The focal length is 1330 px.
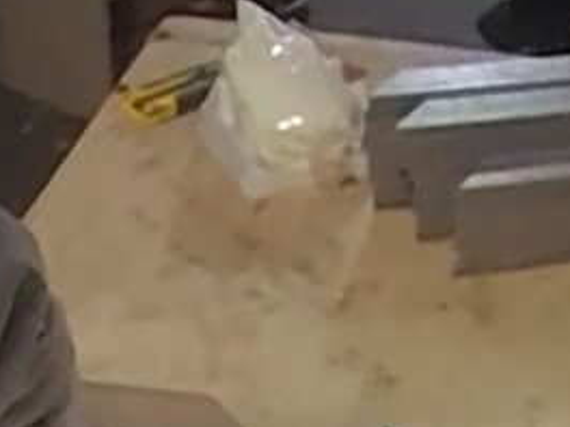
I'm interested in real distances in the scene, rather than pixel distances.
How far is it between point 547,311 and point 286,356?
0.577 feet

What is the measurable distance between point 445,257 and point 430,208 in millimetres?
37

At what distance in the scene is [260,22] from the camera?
3.238 feet

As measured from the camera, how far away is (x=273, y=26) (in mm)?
990

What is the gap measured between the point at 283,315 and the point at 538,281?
174mm

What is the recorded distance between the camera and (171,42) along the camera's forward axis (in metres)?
1.170

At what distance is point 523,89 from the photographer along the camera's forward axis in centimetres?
89.5

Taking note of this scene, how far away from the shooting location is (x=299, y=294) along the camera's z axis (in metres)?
0.844

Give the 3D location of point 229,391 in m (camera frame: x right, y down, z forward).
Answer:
(-0.032, 0.103, 0.769)

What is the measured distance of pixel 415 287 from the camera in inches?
34.07

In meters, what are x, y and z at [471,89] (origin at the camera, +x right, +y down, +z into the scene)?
(0.125, -0.083, 0.904)

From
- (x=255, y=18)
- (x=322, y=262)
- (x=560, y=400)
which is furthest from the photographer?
(x=255, y=18)

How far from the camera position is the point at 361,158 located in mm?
926

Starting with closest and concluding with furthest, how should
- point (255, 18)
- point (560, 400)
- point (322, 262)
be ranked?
1. point (560, 400)
2. point (322, 262)
3. point (255, 18)

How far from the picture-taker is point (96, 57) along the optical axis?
8.152 feet

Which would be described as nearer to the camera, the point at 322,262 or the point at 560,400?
the point at 560,400

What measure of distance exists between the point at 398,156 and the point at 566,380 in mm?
192

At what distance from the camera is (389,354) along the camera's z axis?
0.819m

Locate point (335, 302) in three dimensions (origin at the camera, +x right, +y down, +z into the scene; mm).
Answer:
(33, 58, 857)

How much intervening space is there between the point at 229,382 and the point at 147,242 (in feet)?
0.583

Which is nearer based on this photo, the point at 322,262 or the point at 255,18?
the point at 322,262

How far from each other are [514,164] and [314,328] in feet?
0.545
